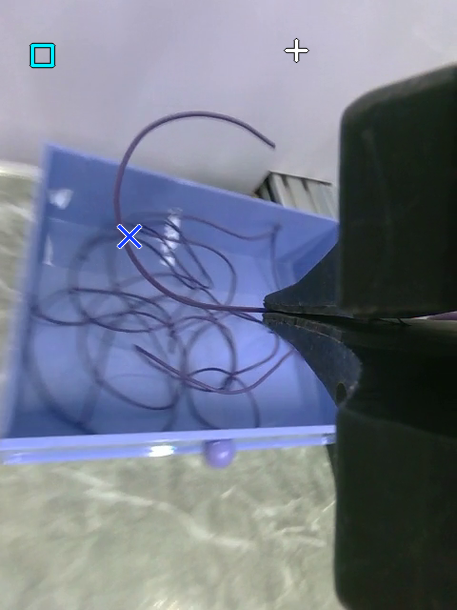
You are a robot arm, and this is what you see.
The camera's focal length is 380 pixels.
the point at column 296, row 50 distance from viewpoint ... 299 mm.
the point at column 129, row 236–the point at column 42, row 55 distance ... 138 mm.
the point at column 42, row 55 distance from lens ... 260 mm.
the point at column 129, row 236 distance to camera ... 292 mm.
